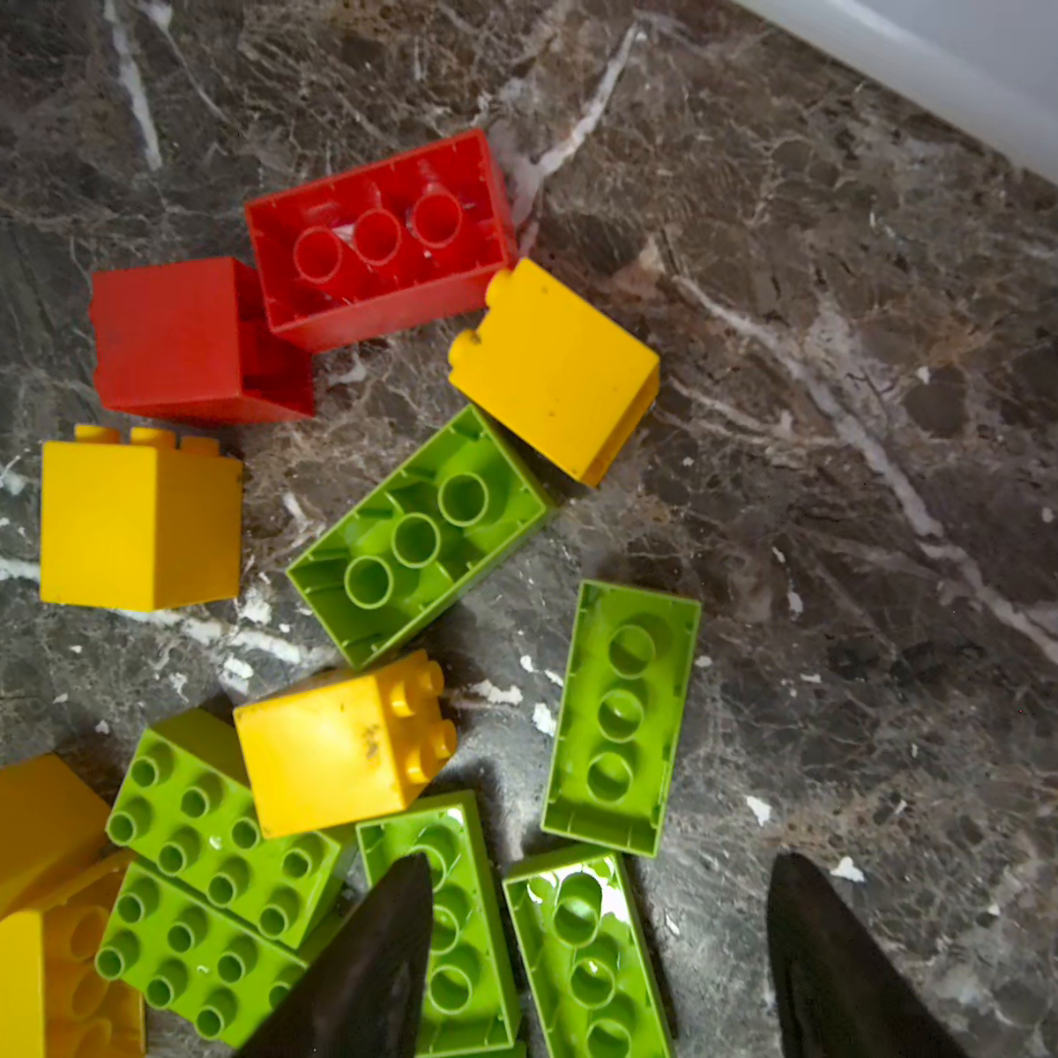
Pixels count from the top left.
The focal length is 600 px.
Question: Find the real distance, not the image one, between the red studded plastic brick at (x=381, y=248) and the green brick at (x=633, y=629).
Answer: Around 0.113m.

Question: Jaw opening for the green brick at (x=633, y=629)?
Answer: 0.032m or so.

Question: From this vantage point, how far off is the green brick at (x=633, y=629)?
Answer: I'd estimate 0.156m.

